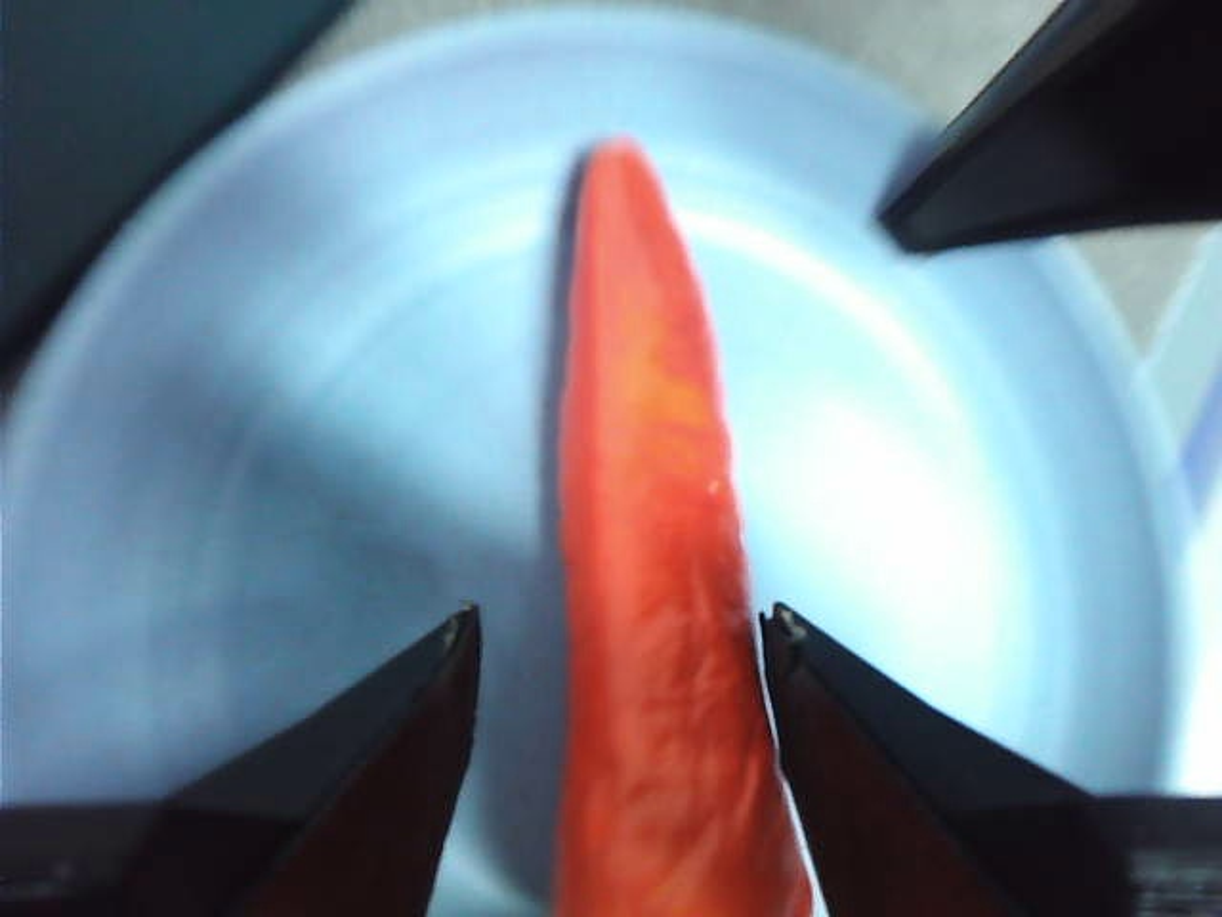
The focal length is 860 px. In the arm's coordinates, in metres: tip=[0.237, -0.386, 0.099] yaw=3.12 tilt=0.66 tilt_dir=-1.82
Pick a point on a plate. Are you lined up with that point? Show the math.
Plate: at (231, 440)
Where the gripper would land if lowered vertically: (614, 640)
Gap right in the picture ≈ -0.065 m
Gap up in the picture ≈ 0.034 m
Picture right, in the arm's axes = (cos(yaw), sin(yaw)) = (cos(3.12), sin(3.12)) = (-1.000, 0.022)
Picture up, in the arm's axes = (-sin(yaw), cos(yaw)) = (-0.022, -1.000)
Move = gap right · picture right + gap up · picture up = -0.065 · (-1.000, 0.022) + 0.034 · (-0.022, -1.000) = (0.064, -0.035) m
Target = tip + move = (0.237, -0.386) + (0.064, -0.035) = (0.301, -0.421) m
Distance to move = √(0.064² + (-0.035)²) = 0.073 m
Lined up (within 0.02 m)? 0.073 ≥ 0.02, so no
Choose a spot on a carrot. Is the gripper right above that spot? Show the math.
Carrot: at (650, 480)
Where the gripper would land if lowered vertically: (614, 640)
Gap right in the picture ≈ 0.007 m
Gap up in the picture ≈ 0.028 m
Picture right, in the arm's axes = (cos(yaw), sin(yaw)) = (cos(3.12), sin(3.12)) = (-1.000, 0.022)
Picture up, in the arm's axes = (-sin(yaw), cos(yaw)) = (-0.022, -1.000)
Move = gap right · picture right + gap up · picture up = 0.007 · (-1.000, 0.022) + 0.028 · (-0.022, -1.000) = (-0.008, -0.028) m
Target = tip + move = (0.237, -0.386) + (-0.008, -0.028) = (0.229, -0.414) m
Distance to move = √((-0.008)² + (-0.028)²) = 0.029 m
Lined up (within 0.02 m)? 0.029 ≥ 0.02, so no
